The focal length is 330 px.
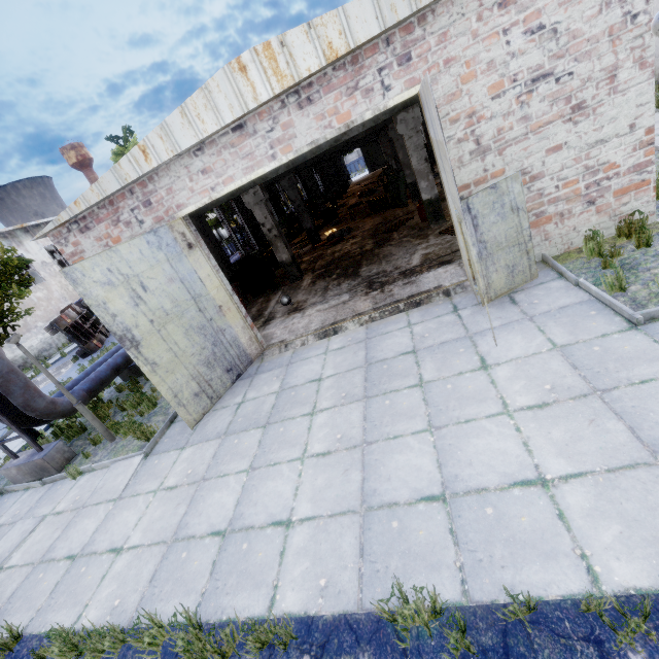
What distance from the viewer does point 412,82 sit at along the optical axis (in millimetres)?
5902

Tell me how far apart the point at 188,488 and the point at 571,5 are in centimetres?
1005

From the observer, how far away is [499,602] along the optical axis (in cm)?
274

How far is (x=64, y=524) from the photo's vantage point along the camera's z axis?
20.7 feet

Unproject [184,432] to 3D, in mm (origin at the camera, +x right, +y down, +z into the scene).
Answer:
(-3221, 2304, 7336)

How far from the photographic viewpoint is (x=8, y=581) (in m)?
5.60

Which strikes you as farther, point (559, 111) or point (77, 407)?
point (77, 407)

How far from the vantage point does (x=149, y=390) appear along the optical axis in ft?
34.7

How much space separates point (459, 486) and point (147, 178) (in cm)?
823

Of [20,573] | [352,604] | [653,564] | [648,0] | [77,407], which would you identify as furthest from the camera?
[77,407]

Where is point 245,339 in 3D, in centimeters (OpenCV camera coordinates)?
(-218, 25, 858)

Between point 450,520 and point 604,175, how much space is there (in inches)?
273

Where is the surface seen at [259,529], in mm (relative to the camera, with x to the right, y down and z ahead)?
(-916, 2640, 4344)

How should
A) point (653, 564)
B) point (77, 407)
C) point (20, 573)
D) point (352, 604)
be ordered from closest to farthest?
1. point (653, 564)
2. point (352, 604)
3. point (20, 573)
4. point (77, 407)

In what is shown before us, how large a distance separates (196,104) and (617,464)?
8.28 m

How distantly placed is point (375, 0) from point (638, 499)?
24.4 ft

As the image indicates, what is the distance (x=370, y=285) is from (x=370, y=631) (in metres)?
8.08

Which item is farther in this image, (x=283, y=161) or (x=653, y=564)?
(x=283, y=161)

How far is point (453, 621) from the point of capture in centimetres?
277

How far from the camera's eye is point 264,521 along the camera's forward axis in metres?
4.43

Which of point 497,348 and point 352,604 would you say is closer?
point 352,604

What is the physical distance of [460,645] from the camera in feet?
8.50

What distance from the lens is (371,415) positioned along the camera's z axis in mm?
5289
